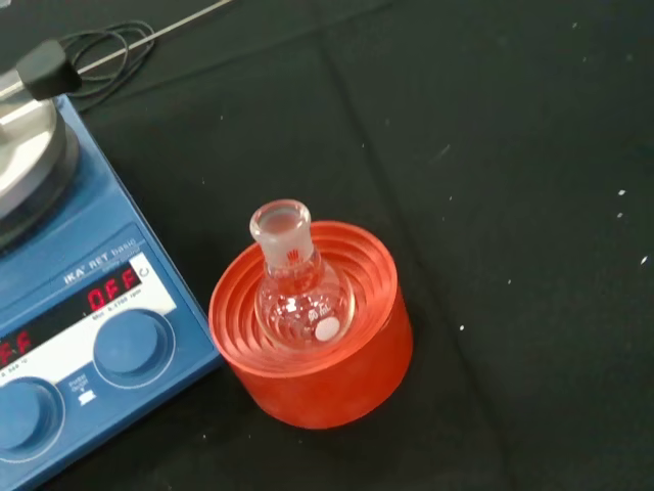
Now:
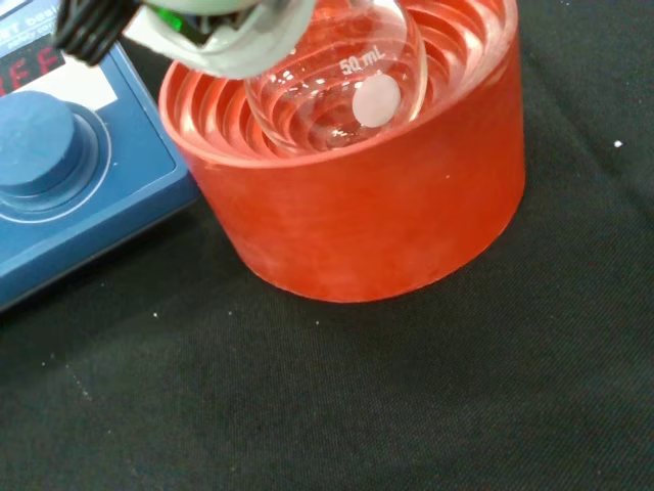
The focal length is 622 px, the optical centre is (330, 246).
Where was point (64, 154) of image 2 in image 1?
[153, 351]
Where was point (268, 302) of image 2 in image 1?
[271, 428]
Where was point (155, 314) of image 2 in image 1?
[204, 436]
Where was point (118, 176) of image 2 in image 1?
[180, 356]
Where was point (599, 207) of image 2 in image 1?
[449, 369]
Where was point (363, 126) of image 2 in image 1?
[320, 340]
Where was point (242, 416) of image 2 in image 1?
out of view
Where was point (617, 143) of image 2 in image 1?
[461, 327]
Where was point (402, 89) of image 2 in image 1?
[340, 320]
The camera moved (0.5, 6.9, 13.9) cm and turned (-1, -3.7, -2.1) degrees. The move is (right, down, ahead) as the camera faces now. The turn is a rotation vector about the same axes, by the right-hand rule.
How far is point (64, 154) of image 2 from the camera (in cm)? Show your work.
Match in image 1: (153, 351)
Lens distortion: small
Corrected for the turn = (153, 351) rotated by (1, 3.7, 2.1) degrees = (193, 333)
Parallax in y = 333 - 154 = 179 px
Pixels from centre = 333 - 246 = 87 px
Depth = (focal length × move down - pixels from centre × move ahead) / parallax = (622 × 6.9 - 87 × 13.9) / 179 = (4291.8 - 1209.3) / 179 = 3082.5 / 179 = 17.2 cm
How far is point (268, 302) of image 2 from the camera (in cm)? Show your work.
Match in image 1: (271, 428)
Lens distortion: small
Corrected for the turn = (271, 428) rotated by (1, 3.7, 2.1) degrees = (305, 414)
Parallax in y = 414 - 302 = 112 px
Pixels from centre = 414 - 246 = 168 px
Depth = (focal length × move down - pixels from centre × move ahead) / parallax = (622 × 6.9 - 168 × 13.9) / 112 = (4291.8 - 2335.2) / 112 = 1956.6 / 112 = 17.5 cm
